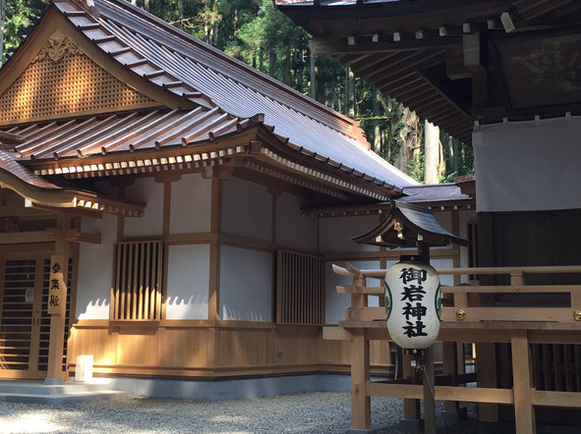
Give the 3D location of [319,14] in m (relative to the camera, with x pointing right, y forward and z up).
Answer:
(0.26, 6.94, 1.80)

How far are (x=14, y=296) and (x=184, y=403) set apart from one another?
12.9ft

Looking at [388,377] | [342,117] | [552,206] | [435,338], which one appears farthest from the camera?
[342,117]

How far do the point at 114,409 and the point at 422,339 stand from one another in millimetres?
5738

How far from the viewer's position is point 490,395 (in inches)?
252

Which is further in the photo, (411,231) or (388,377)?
(388,377)

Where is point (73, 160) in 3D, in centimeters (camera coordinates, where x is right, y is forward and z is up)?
(-303, 1098, 79)

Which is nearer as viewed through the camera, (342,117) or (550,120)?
(550,120)

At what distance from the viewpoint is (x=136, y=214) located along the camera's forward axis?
1204 cm

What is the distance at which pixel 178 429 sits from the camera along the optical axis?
8.56 metres

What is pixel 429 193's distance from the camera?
48.2 feet

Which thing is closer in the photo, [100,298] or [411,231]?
[411,231]

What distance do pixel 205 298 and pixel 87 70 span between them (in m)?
4.63

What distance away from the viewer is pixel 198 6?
31.4 m

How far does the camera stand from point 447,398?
21.3ft

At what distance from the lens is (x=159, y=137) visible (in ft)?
35.6

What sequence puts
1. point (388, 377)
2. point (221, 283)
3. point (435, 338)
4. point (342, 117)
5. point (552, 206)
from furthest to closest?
1. point (342, 117)
2. point (388, 377)
3. point (221, 283)
4. point (552, 206)
5. point (435, 338)

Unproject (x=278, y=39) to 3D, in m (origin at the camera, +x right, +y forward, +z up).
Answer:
(-0.39, 25.67, 5.81)

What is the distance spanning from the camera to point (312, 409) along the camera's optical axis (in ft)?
34.6

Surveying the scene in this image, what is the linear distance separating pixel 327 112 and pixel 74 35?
29.1 feet

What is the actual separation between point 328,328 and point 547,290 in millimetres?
2090

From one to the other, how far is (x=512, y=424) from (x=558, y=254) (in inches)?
62.4

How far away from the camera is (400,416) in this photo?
986cm
